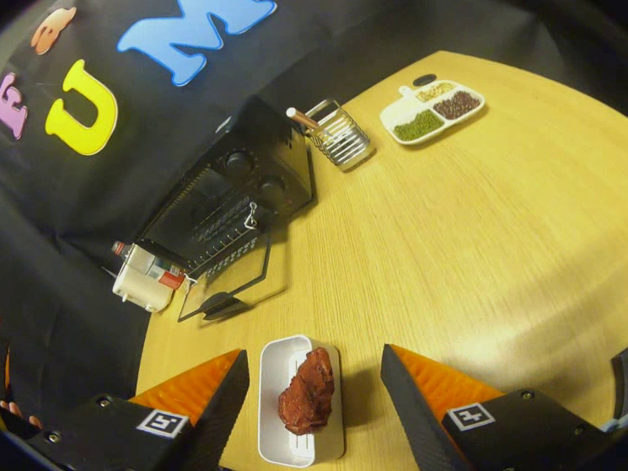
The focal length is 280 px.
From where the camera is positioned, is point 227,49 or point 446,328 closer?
point 446,328

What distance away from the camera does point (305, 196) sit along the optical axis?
0.42m

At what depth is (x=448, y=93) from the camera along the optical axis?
329 millimetres

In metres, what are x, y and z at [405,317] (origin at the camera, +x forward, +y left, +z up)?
(0.220, -0.082, -0.082)

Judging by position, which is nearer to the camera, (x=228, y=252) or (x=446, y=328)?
(x=446, y=328)

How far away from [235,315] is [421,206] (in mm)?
337

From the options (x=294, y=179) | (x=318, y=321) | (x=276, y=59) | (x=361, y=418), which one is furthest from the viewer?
(x=276, y=59)

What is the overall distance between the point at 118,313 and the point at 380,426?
120.7cm

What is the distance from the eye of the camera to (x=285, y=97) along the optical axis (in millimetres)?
576

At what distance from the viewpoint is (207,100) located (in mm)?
567

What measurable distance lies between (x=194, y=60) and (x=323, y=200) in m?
0.53

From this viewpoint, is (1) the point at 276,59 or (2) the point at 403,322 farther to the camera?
(1) the point at 276,59

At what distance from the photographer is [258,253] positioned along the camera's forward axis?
0.43m

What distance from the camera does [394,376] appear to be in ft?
0.38

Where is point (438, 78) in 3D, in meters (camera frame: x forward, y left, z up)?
(0.393, -0.240, 0.341)

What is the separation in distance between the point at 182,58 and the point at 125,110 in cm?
24.0

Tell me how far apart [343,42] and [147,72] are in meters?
0.49

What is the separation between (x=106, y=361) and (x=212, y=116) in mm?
1331

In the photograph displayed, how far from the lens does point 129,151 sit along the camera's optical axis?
0.64 metres

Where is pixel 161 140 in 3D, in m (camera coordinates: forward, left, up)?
(0.637, 0.432, 0.311)

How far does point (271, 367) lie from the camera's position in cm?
23.6

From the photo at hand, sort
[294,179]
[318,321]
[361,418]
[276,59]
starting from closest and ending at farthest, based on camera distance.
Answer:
[361,418], [318,321], [294,179], [276,59]

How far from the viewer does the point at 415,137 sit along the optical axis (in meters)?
0.34
